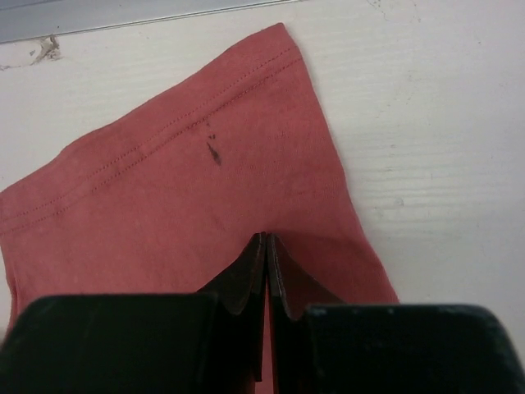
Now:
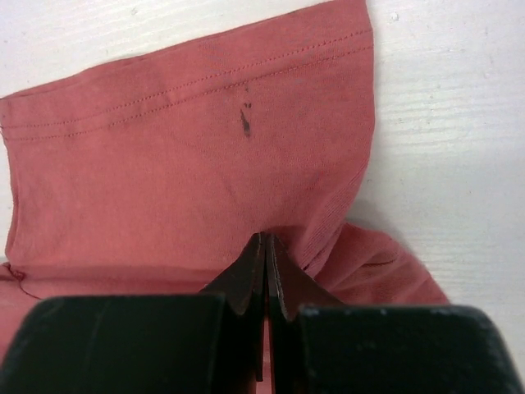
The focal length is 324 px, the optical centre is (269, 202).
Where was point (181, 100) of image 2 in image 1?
moved
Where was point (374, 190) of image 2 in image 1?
hidden
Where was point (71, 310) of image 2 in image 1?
on the gripper
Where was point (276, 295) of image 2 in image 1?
on the gripper
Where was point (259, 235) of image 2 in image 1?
on the gripper
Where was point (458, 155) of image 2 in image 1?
hidden
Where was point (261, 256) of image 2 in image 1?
on the gripper
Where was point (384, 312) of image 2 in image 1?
on the gripper
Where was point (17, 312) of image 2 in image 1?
out of view
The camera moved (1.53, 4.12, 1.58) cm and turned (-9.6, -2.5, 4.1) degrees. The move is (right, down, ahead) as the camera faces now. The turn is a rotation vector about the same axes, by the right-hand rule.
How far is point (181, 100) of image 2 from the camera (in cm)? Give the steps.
Same point in image 1: it moved, so can't triangulate
Estimated depth ≈ 14.5 cm
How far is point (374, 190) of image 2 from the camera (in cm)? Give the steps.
Same point in image 1: hidden, so can't triangulate
Estimated depth ≈ 13.7 cm
